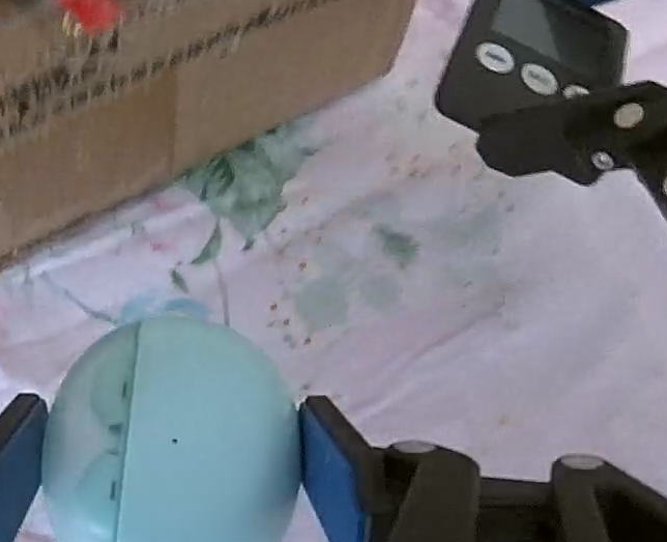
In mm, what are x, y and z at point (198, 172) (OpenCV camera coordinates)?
(-44, -32, 247)

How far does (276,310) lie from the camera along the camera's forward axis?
230 millimetres

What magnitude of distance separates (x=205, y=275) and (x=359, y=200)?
5.8 cm

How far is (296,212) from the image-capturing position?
0.808ft

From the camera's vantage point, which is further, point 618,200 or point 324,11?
point 618,200

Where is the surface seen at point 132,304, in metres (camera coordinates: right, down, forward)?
(-0.059, 0.010, 0.220)

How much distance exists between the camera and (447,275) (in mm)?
247

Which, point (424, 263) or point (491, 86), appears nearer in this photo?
point (491, 86)

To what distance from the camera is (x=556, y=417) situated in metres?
0.23

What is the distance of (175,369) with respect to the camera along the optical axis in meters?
0.14

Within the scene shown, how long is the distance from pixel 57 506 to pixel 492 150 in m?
0.13

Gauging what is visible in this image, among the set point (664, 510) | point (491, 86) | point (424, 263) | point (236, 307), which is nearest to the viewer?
point (664, 510)

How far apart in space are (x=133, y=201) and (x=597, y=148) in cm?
14.1

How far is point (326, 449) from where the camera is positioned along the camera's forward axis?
12.8cm

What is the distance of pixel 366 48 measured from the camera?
0.811 feet

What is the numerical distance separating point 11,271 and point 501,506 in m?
0.17

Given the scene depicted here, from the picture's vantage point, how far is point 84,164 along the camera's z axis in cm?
19.9
